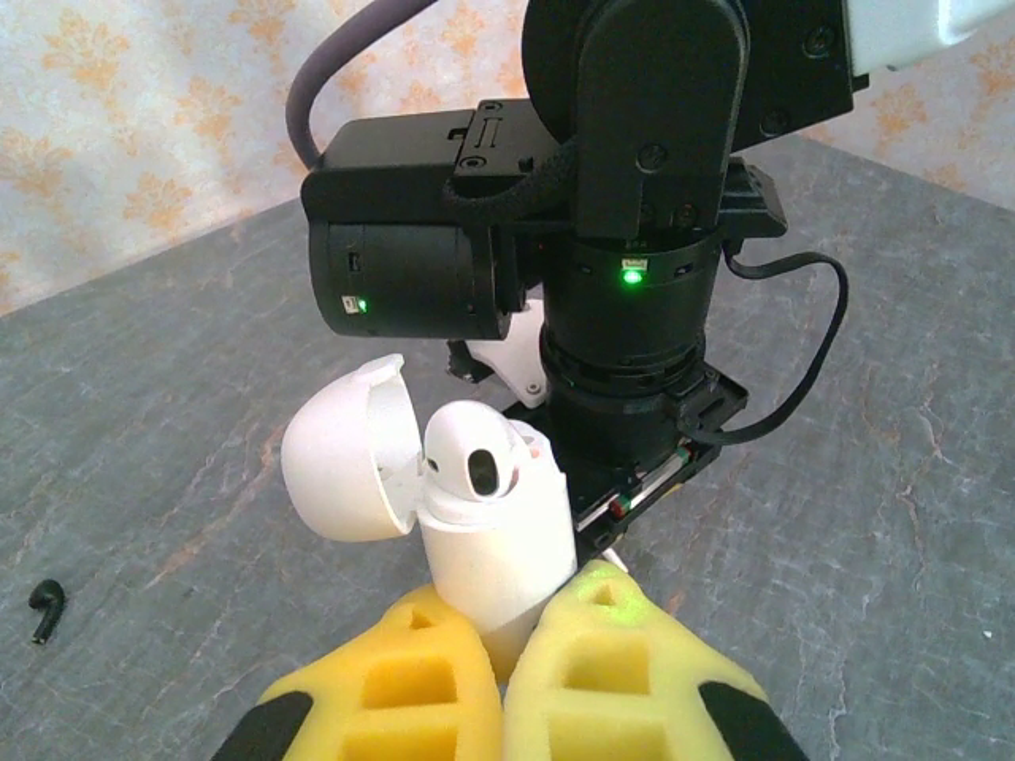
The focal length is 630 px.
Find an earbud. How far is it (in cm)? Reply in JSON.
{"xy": [473, 451], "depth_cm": 7.7}
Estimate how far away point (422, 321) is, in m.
0.198
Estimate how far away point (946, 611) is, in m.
0.318
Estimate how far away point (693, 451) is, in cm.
25.5
